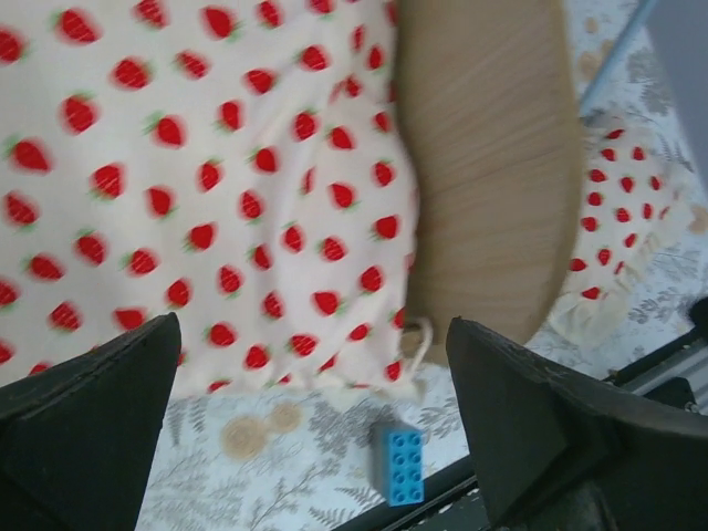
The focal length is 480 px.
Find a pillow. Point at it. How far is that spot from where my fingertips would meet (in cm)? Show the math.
Where the fingertips would meet: at (313, 330), depth ≈ 14.9 cm
Pillow: at (636, 216), depth ≈ 48.7 cm
Forward = object depth - fingertip depth = 48.7 - 14.9 = 33.8 cm
Right of the fingertips ≈ 32.8 cm
Down from the fingertips ≈ -7.5 cm
Total distance = √(forward² + right² + down²) = √(33.8² + 32.8² + (-7.5)²) = 47.7 cm
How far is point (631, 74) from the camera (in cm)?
58.2
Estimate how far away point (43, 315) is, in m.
0.243
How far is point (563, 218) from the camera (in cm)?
23.7
